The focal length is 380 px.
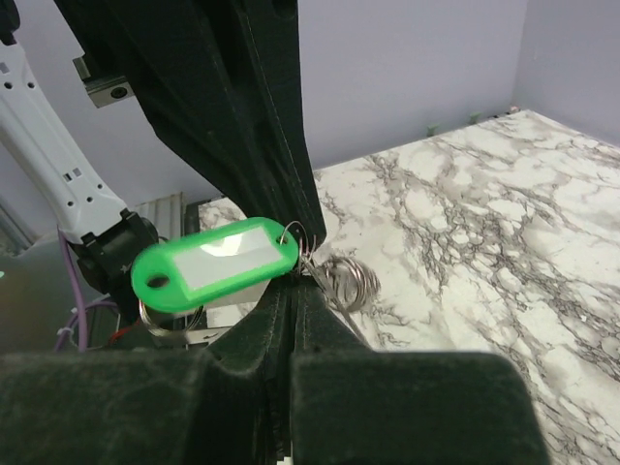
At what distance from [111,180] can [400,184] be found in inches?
20.98

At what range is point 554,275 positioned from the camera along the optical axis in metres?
0.450

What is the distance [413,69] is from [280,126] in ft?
2.387

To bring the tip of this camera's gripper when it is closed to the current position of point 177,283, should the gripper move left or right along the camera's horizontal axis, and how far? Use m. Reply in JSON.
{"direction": "left", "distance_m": 0.031}

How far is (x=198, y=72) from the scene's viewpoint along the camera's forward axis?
0.100 metres

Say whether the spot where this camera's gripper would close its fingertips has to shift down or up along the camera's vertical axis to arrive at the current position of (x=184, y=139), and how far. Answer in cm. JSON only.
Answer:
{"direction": "up", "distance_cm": 5.5}

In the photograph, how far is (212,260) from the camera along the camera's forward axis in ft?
0.356

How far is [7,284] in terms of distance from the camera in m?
0.619

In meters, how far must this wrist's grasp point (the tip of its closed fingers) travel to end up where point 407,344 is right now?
0.302

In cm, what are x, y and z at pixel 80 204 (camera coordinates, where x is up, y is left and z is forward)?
(3.2, 24.3, 39.4)

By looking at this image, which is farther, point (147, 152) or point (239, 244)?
point (147, 152)

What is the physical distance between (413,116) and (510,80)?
9.18 inches

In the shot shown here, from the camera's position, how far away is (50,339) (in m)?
0.503

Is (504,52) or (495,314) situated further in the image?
(504,52)

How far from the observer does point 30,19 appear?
0.539m

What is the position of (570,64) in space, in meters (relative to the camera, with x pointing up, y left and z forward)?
(0.313, -0.471, 0.687)

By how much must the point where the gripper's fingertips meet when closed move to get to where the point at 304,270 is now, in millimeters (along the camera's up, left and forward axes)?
(7, -3, -13)

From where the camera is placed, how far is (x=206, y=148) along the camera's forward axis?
131mm

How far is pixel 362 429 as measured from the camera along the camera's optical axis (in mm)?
29

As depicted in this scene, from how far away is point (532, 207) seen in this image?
0.550 metres

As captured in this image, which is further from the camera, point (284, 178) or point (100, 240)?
point (100, 240)

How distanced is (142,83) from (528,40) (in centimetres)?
87.2

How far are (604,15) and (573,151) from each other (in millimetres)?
214

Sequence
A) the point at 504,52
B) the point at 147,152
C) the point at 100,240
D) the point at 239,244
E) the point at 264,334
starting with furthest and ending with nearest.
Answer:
the point at 504,52, the point at 147,152, the point at 100,240, the point at 239,244, the point at 264,334

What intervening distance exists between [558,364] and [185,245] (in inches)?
15.66

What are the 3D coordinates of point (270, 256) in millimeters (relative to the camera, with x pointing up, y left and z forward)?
(-6, 13, 116)

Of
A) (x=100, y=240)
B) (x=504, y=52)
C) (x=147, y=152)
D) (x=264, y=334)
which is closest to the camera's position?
(x=264, y=334)
